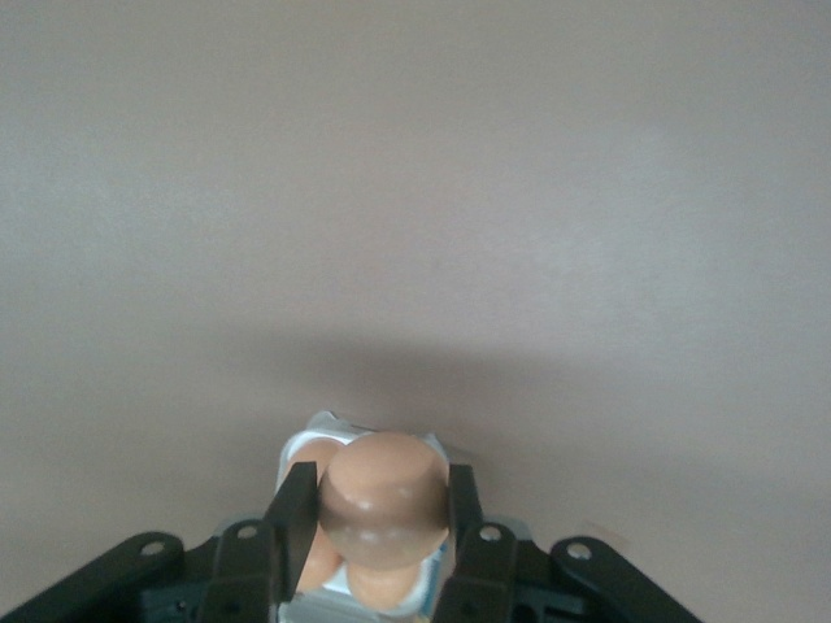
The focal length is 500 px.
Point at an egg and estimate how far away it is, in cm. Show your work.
Position in the image: (382, 489)
Edge pixels: (383, 432), (383, 569)
Apparent size = 569 − 432 = 137 px
True size ≈ 4.0 cm
Distance = focal length × true size / apparent size = 500 × 4.0 / 137 = 14.6 cm
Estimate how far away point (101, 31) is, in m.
0.37
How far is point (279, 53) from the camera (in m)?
0.34
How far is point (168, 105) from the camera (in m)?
0.36
